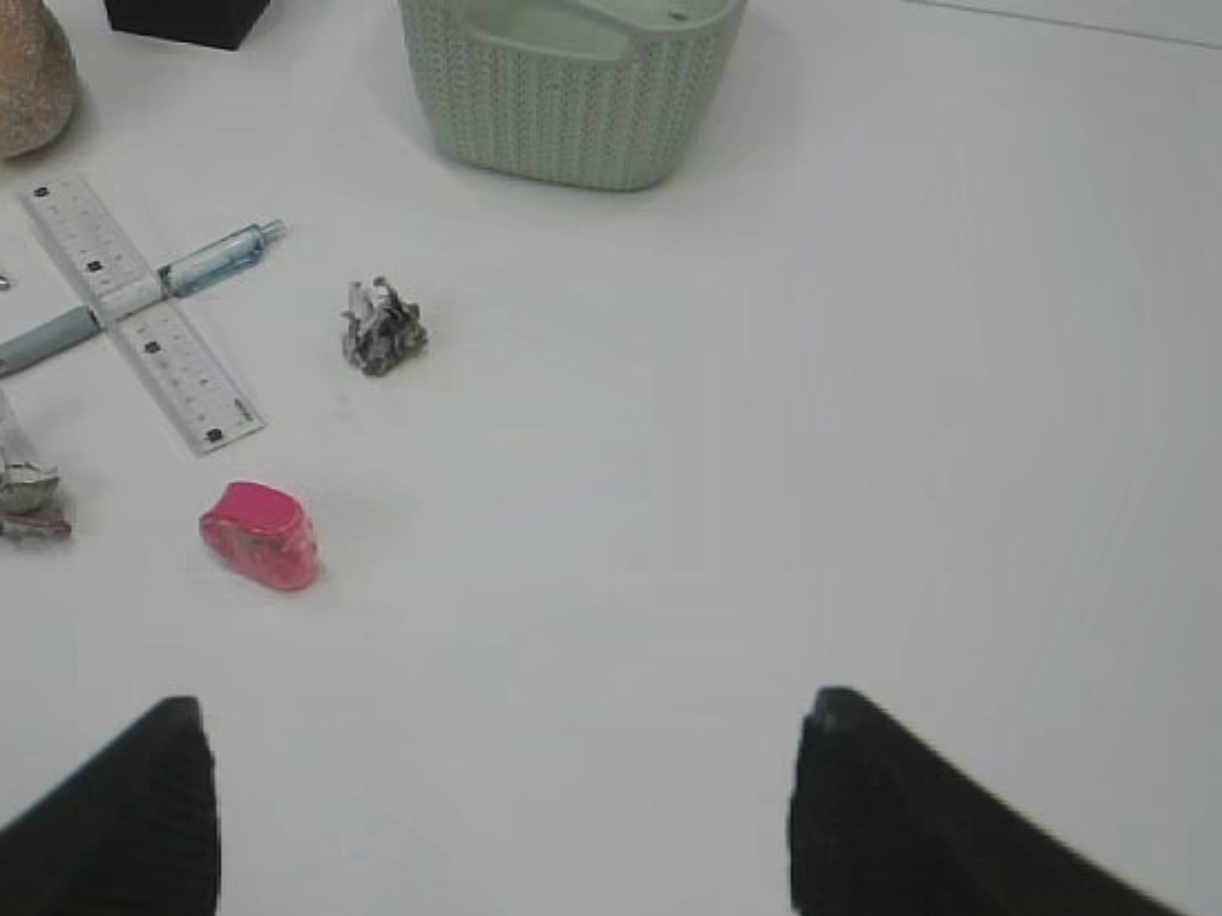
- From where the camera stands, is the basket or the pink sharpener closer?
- the pink sharpener
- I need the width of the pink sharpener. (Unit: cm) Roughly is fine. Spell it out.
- four centimetres
